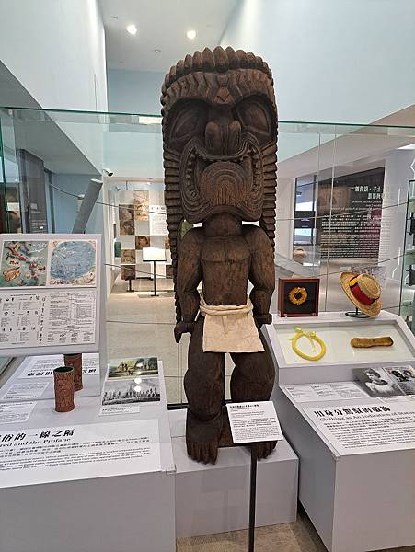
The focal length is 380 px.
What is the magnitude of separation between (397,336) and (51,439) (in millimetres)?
1779

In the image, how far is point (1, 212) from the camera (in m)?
2.25

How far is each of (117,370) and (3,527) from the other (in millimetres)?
898

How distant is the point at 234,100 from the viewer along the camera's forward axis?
129 cm

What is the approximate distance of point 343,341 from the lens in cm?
202

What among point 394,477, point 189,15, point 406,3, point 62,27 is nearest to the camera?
point 394,477

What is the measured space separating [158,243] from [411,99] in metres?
1.96

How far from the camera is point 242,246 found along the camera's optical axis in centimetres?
142

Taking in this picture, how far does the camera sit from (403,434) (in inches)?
55.2

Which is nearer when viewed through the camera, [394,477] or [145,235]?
[394,477]

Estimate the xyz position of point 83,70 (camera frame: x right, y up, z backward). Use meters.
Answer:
(-1.30, 2.16, -3.95)

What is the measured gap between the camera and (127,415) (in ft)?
5.11

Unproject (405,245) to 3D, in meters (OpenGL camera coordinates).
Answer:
(1.44, 0.22, -2.74)

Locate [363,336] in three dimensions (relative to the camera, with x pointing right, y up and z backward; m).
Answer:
(0.86, -0.33, -2.07)

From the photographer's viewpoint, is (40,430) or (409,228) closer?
(40,430)

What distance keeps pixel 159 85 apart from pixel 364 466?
25.4ft

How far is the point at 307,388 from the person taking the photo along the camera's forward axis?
5.79 feet

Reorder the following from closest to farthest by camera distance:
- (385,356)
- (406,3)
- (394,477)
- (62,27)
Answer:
(394,477), (385,356), (406,3), (62,27)

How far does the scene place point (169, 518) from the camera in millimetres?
1229

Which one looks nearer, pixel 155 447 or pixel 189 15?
pixel 155 447

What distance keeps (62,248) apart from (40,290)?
0.21 meters

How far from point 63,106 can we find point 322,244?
2.36m

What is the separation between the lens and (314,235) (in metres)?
2.68
